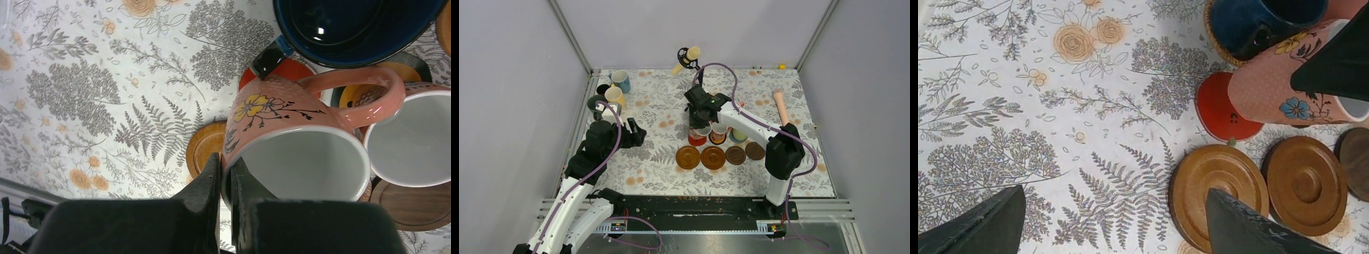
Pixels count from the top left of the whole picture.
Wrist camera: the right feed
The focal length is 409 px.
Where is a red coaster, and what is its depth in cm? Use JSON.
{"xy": [1215, 108], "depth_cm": 43.1}
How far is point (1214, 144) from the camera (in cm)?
41.3
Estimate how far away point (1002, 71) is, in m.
0.369
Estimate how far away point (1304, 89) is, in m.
0.304
